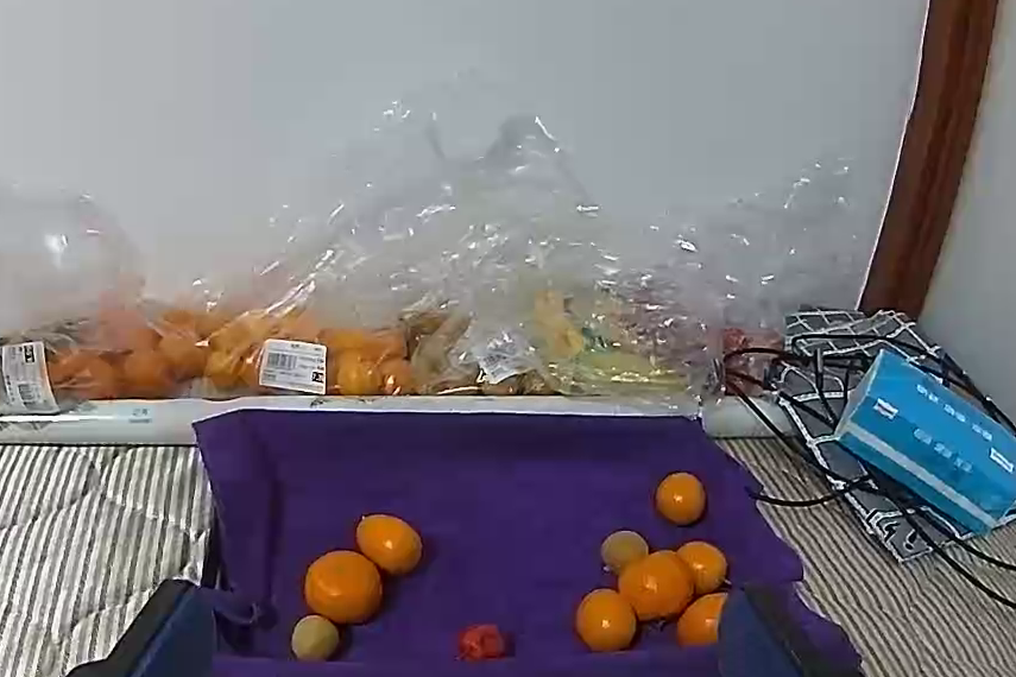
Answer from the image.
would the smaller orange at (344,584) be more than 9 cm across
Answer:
No
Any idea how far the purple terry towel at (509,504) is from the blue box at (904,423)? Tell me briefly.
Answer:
30.5 cm or so.
